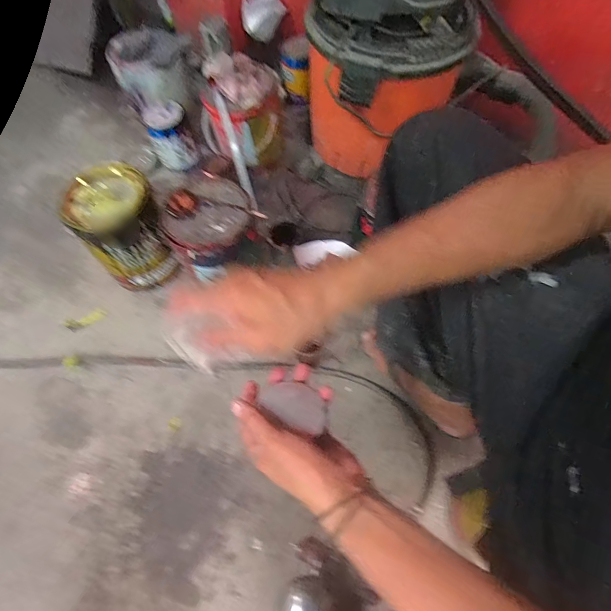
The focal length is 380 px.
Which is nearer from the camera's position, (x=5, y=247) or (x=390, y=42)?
(x=390, y=42)

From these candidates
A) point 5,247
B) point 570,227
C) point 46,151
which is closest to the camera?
point 570,227

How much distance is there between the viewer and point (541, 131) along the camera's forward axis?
2.610ft

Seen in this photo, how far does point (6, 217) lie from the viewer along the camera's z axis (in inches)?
38.71

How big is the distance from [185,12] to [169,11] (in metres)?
0.089

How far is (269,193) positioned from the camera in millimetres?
928

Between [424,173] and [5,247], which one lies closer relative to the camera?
[424,173]

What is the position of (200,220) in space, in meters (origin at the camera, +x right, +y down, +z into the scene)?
(-0.189, -0.153, 0.689)

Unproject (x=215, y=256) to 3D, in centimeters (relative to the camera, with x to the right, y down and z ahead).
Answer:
(-15.7, -8.6, 66.5)

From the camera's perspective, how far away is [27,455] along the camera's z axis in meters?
0.695

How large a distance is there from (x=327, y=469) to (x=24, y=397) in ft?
2.283

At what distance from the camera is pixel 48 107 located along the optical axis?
118.3 cm

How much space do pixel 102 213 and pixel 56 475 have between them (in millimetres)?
473

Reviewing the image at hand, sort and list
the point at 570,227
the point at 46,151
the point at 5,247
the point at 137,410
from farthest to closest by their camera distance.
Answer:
the point at 46,151 → the point at 5,247 → the point at 137,410 → the point at 570,227

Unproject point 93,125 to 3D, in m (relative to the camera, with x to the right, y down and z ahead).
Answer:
(-0.633, -0.538, 1.145)

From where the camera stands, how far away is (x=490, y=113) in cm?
77.9

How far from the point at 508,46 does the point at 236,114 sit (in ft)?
1.688

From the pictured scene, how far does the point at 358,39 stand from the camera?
65.9 cm

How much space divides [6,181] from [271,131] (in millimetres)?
758

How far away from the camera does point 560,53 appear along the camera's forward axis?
2.858ft

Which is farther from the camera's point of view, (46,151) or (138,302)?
(46,151)

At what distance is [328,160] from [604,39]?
0.608 meters

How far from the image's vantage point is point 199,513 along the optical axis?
0.647 metres
